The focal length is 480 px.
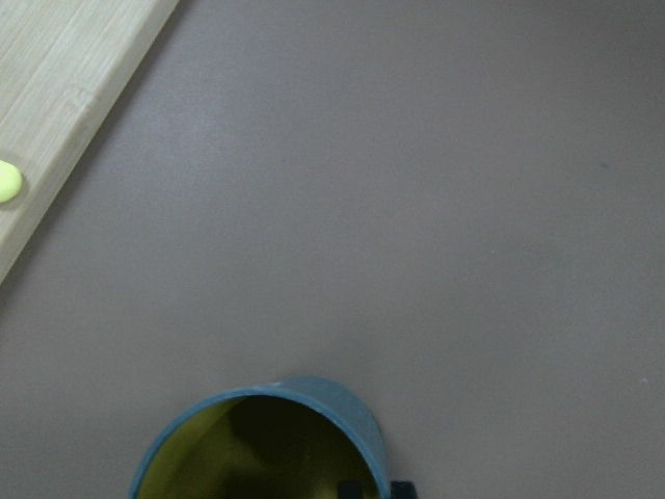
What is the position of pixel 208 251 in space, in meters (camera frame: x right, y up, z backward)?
(-0.068, -0.002, -0.261)

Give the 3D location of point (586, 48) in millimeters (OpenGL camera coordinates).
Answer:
(146, 116, -277)

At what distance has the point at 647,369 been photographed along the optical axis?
0.241 metres

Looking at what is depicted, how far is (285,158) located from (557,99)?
0.517 feet

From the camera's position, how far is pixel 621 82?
27.2cm

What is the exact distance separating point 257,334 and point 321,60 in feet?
0.529

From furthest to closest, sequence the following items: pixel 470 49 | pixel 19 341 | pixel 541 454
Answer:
pixel 470 49, pixel 19 341, pixel 541 454

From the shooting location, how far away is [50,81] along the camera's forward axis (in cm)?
26.6

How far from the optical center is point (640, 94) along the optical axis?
0.271 meters

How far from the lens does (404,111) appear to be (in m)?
0.273

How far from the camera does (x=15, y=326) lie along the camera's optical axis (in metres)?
0.256

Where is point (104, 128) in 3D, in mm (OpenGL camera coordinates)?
(-133, 69, -278)

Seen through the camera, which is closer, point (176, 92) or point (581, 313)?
point (581, 313)

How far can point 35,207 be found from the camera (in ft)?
0.846

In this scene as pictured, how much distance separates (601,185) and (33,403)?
1.055 feet

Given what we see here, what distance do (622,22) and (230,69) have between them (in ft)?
0.761

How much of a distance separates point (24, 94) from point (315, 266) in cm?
18.8

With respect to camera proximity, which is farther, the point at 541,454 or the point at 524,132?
the point at 524,132

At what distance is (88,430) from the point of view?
0.244m

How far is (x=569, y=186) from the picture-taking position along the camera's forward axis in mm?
261

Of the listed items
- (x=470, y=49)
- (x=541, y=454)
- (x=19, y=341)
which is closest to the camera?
(x=541, y=454)

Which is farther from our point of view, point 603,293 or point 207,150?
point 207,150

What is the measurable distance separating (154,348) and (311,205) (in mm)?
112
